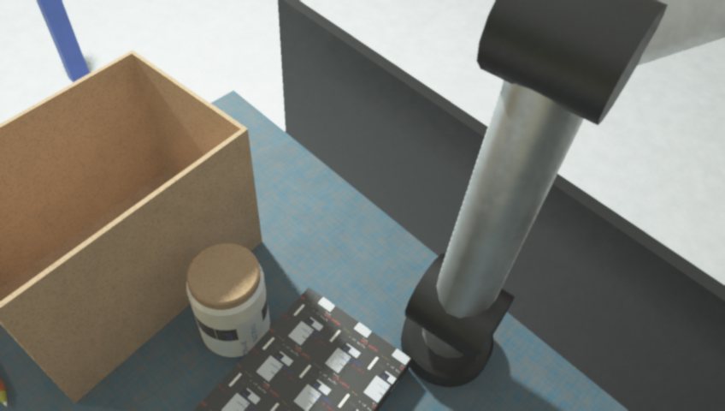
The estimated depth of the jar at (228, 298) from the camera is 63.9 cm.
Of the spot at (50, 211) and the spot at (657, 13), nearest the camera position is the spot at (657, 13).
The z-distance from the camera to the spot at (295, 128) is 119.6 cm.
